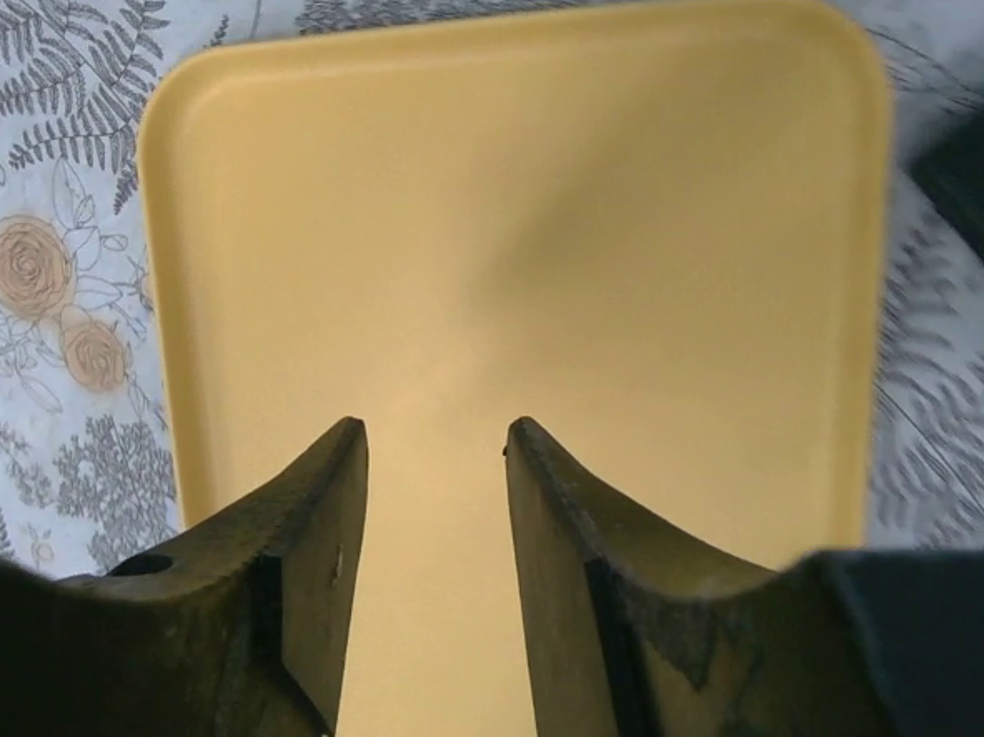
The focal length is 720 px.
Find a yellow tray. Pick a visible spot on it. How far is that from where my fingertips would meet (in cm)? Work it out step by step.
Where the fingertips would meet: pixel (435, 434), depth ~ 14.9 cm
Yellow tray: pixel (503, 217), depth ~ 22.3 cm
Ahead = object depth - fingertip depth = 22.3 - 14.9 = 7.4 cm
Right of the fingertips ~ 2.1 cm
Down from the fingertips ~ -5.8 cm
Total distance = sqrt(ahead**2 + right**2 + down**2) = sqrt(7.4**2 + 2.1**2 + (-5.8)**2) = 9.6 cm
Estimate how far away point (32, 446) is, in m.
0.283
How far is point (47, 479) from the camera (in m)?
0.284
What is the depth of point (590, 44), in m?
0.206
